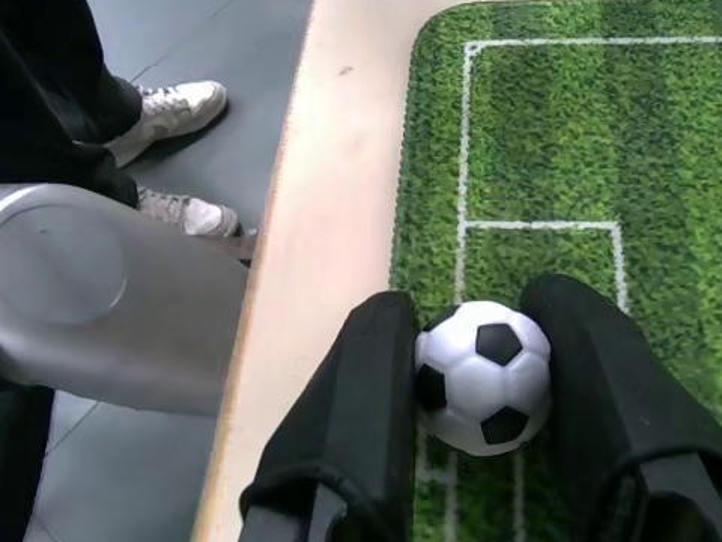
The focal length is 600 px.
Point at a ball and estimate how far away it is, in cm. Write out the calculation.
Location: (485, 375)
Edge pixels: (482, 301), (482, 456)
Span in the image = 456 − 301 = 155 px
Actual span ≈ 2.2 cm
Distance = focal length × actual span ÷ span in the image = 600 × 2.2 ÷ 155 = 8.5 cm
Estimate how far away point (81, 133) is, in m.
0.862
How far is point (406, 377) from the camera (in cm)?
7.6
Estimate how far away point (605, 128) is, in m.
0.124
